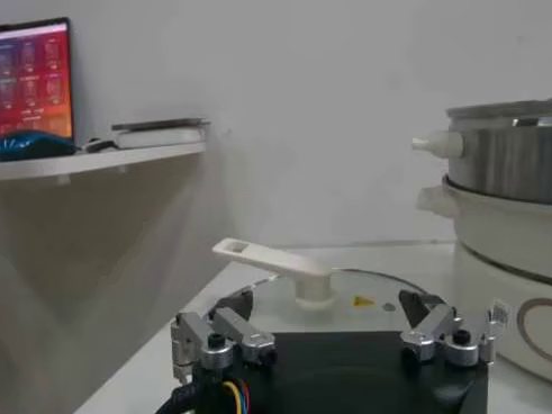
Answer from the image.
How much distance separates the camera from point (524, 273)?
Around 27.6 centimetres.
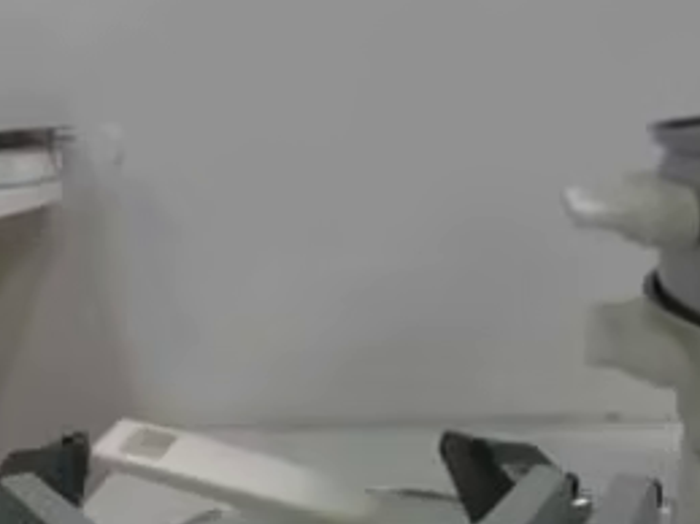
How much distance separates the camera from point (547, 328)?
Around 69.6 centimetres.
